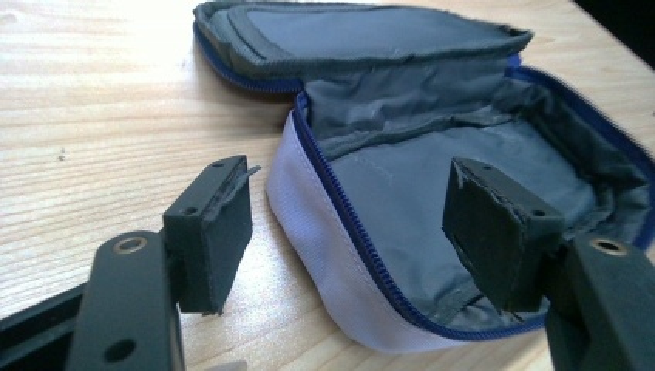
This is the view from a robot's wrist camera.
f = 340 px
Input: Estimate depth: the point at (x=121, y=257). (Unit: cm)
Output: Around 6.1 centimetres
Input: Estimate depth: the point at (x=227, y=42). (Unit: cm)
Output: Around 16.4 centimetres
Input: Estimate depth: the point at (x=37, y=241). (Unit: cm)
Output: Around 11.9 centimetres
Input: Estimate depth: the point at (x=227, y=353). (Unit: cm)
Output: Around 11.9 centimetres
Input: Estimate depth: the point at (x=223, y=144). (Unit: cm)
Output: Around 16.6 centimetres
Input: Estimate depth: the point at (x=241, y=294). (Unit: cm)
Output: Around 13.1 centimetres
